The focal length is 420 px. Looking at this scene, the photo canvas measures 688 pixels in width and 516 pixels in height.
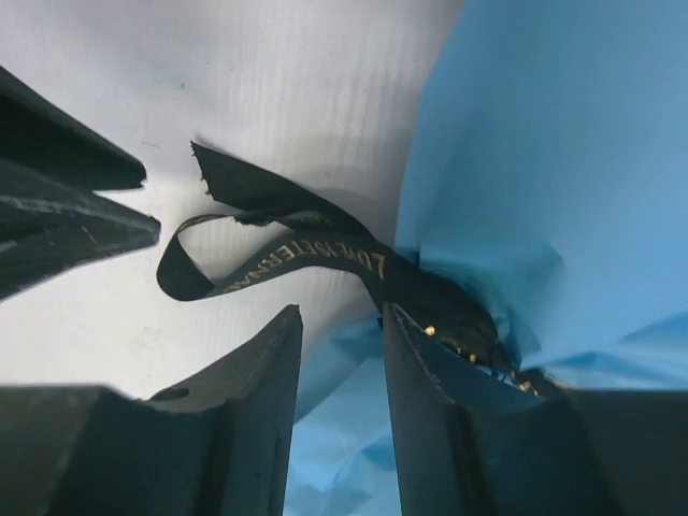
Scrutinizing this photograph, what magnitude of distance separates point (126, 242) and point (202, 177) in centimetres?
8.1

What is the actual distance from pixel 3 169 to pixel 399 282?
0.416ft

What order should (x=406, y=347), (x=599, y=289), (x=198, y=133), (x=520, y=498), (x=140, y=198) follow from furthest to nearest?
(x=140, y=198), (x=198, y=133), (x=599, y=289), (x=406, y=347), (x=520, y=498)

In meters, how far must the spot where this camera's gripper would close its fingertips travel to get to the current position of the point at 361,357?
0.04

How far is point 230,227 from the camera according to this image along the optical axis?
0.23 m

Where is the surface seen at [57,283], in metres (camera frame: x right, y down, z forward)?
(-0.187, 0.013, 0.270)

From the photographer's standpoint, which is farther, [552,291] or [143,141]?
[143,141]

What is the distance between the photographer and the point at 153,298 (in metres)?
0.26

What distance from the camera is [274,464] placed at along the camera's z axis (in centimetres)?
9.5

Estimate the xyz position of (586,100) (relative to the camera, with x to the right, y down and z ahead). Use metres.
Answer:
(0.059, -0.040, 0.102)

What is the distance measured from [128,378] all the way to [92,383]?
0.03 meters

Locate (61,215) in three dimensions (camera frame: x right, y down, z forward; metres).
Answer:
(-0.083, -0.014, 0.121)

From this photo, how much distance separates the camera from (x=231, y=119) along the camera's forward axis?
0.667 feet

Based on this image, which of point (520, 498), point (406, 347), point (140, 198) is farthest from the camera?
point (140, 198)

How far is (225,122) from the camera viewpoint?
20.4 cm

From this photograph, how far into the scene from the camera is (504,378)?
7.05 inches

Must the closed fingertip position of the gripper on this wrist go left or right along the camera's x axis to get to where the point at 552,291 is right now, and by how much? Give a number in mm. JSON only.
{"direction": "right", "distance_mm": 67}

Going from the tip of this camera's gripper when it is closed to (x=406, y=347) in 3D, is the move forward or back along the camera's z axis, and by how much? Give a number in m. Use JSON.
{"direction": "back", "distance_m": 0.048}

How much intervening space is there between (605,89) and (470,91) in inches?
1.34

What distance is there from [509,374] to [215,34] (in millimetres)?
199

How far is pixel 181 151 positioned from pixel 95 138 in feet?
0.24

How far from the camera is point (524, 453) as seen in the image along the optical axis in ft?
0.14

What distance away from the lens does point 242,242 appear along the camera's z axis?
0.754 feet

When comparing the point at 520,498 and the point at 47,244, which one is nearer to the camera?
the point at 520,498

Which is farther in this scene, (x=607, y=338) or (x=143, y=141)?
(x=143, y=141)

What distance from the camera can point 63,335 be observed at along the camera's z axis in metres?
0.29

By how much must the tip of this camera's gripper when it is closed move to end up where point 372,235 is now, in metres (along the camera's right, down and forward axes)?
(0.015, -0.031, 0.058)
